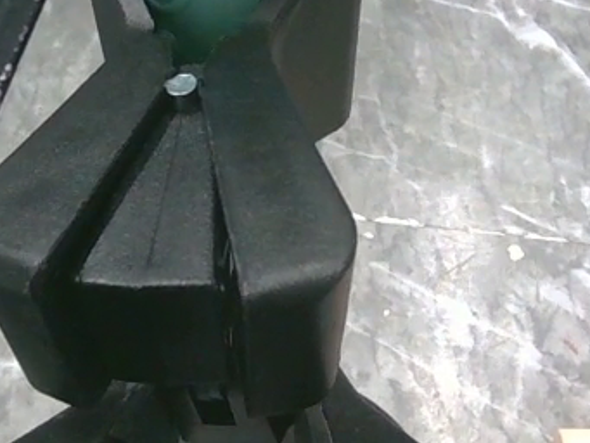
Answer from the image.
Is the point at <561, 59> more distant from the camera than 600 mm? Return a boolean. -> false
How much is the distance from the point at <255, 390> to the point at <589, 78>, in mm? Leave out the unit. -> 328
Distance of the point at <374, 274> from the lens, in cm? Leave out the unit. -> 32
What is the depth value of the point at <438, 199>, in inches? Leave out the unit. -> 13
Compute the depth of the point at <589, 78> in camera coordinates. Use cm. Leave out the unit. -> 36
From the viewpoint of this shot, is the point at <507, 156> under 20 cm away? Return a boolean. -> false
